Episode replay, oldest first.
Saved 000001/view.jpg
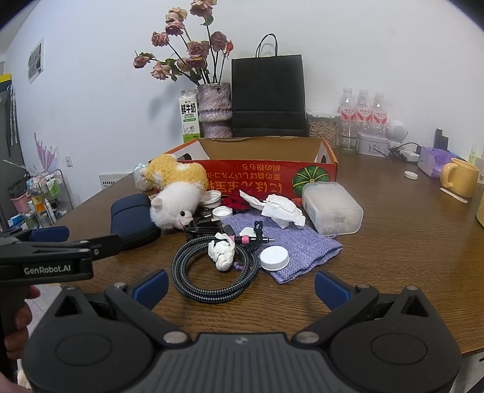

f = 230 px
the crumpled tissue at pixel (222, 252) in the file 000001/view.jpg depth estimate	9 in.
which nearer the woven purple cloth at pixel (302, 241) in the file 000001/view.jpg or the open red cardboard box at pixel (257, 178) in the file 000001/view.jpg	The woven purple cloth.
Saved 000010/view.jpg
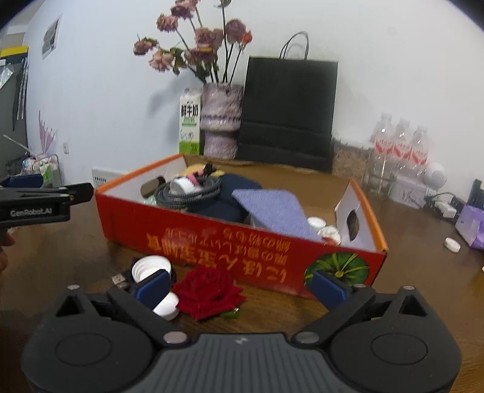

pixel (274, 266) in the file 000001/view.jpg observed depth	9 in.
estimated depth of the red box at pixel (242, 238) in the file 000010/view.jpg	8 in.
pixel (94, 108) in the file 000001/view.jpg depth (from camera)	40 in.
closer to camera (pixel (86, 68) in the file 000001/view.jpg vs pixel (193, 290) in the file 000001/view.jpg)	Pixel (193, 290) in the file 000001/view.jpg.
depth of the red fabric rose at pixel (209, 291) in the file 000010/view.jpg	7 in.
